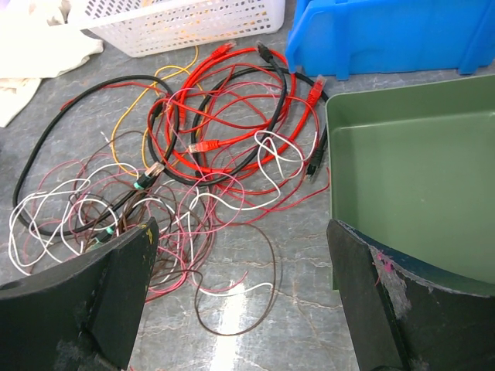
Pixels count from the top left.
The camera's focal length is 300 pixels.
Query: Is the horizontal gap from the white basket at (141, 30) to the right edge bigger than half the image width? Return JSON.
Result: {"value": "yes"}
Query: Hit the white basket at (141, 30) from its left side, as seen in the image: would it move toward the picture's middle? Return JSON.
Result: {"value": "yes"}
